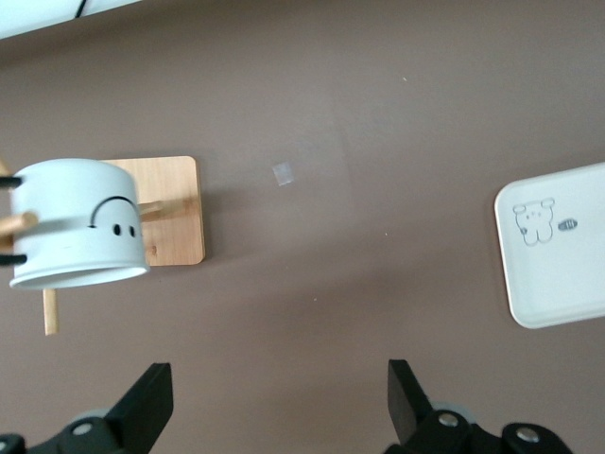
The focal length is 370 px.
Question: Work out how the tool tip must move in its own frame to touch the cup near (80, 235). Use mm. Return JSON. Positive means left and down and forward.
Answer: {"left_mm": 152, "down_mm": -50, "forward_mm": 102}

